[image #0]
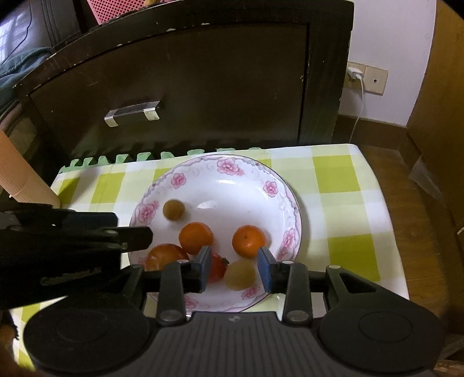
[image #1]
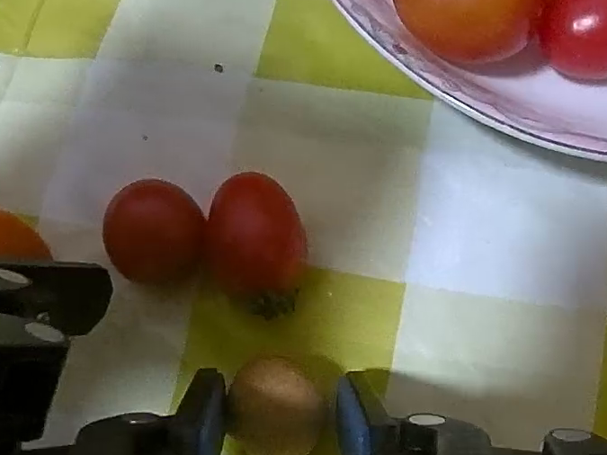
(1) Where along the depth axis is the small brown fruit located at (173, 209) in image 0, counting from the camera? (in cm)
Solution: It's roughly 24.5 centimetres from the lens.
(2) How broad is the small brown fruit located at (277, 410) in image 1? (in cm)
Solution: That'd be about 2.2 centimetres.
